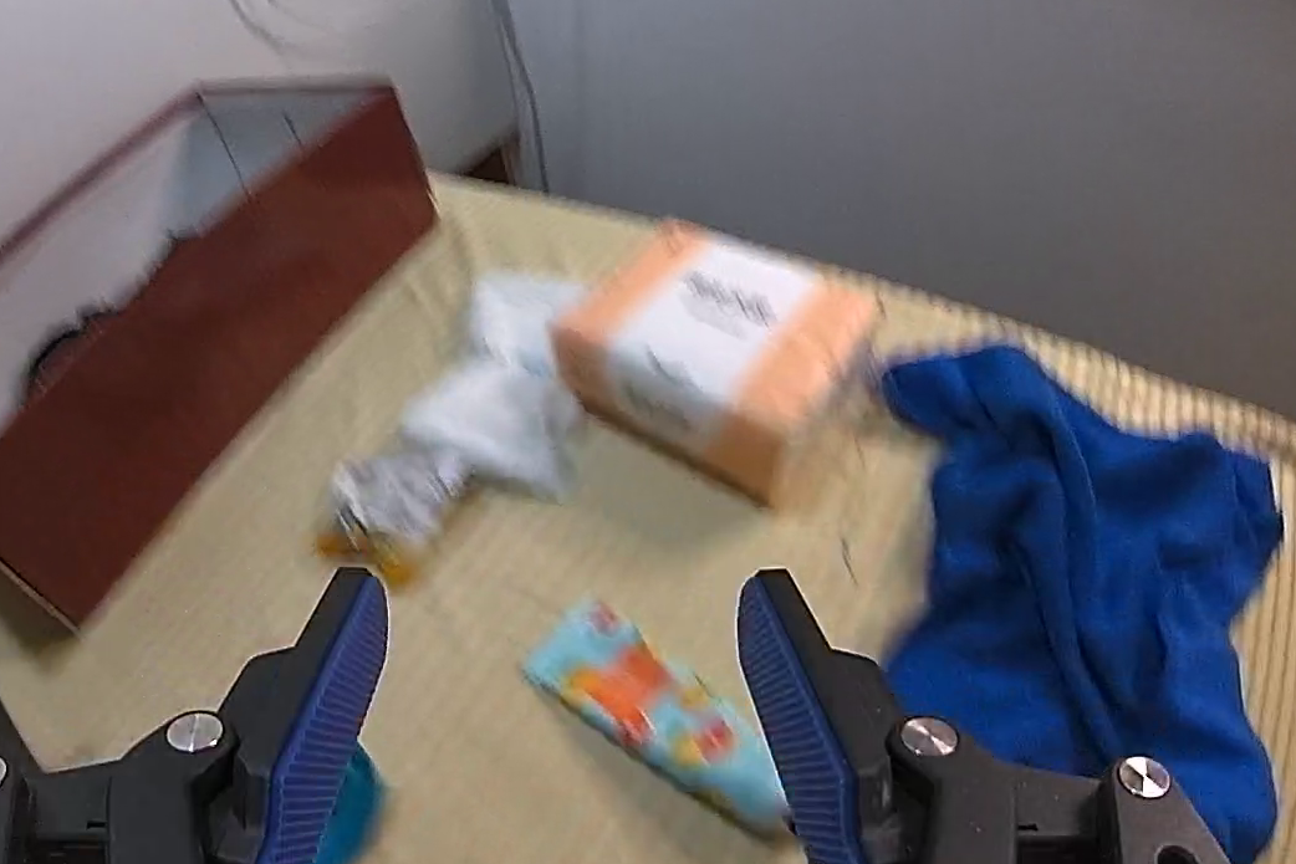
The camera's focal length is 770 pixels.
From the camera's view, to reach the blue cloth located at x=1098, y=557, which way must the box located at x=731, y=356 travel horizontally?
right
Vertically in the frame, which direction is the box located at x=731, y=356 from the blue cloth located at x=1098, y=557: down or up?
up
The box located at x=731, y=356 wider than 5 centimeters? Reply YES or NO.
YES
